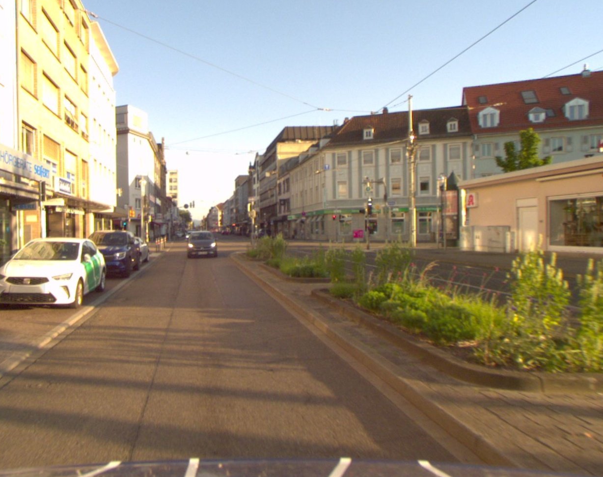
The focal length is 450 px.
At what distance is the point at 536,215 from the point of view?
79.9ft

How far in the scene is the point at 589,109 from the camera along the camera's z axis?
171 feet

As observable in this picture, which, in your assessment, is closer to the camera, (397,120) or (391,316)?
(391,316)

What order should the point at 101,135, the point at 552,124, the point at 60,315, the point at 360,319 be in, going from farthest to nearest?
the point at 552,124 > the point at 101,135 > the point at 60,315 > the point at 360,319

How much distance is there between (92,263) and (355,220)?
46723 millimetres

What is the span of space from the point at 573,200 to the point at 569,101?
116 ft

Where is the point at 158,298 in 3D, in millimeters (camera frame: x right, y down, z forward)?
(-3627, 1502, 10593)

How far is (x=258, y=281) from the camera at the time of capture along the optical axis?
43.5 feet

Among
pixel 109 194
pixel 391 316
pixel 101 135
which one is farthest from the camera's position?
pixel 109 194

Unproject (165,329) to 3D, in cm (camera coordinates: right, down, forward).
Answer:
(-240, 158, 738)

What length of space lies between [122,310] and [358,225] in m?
47.3

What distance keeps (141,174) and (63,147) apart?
43.1 m

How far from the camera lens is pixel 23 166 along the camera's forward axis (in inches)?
526

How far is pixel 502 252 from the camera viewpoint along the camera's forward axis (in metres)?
25.7

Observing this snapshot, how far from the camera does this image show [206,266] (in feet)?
62.3

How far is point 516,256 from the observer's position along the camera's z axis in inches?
940

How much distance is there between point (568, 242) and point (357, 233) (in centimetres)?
3214

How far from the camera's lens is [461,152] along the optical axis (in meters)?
53.4

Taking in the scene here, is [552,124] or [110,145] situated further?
[552,124]

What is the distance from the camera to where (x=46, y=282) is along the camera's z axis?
768cm

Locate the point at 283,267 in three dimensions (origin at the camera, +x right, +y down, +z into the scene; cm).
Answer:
(-79, 94, 1467)

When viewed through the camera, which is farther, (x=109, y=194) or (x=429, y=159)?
(x=429, y=159)

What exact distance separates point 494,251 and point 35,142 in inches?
934
